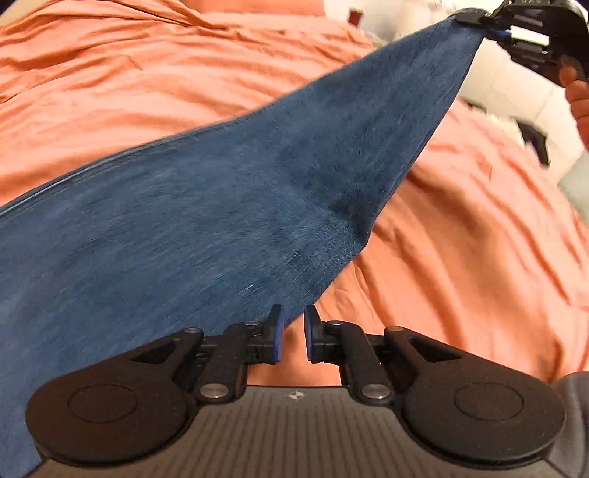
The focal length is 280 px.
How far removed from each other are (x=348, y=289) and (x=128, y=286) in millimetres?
169

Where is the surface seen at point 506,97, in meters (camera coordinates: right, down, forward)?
(1.509, -1.056, 1.282)

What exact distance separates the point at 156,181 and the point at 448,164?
411 mm

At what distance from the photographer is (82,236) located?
0.178 metres

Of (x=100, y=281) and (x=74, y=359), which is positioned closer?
(x=74, y=359)

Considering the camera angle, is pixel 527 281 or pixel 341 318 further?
pixel 527 281

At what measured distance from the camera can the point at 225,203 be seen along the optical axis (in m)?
0.231

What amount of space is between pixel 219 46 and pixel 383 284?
0.529 meters

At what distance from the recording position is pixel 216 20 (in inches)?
20.86

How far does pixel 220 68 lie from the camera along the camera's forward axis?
1.264ft

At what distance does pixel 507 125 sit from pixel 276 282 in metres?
1.853

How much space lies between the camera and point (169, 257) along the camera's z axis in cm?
19.2

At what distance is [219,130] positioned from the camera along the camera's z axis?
0.276 m

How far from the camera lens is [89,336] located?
0.470 feet

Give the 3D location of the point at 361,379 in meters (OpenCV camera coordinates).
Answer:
(0.018, 0.035, 0.065)

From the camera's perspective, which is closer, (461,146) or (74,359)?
(74,359)

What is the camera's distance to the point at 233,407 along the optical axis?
5.5cm
